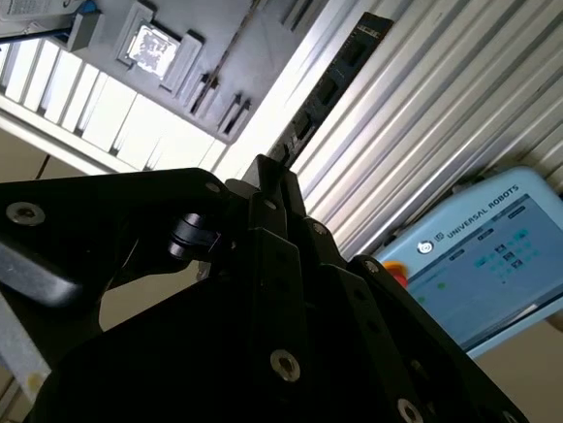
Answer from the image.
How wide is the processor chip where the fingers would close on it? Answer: A grasp on the processor chip requires a jaw opening of about 3.7 centimetres.
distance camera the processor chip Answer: The depth of the processor chip is 33.3 centimetres.
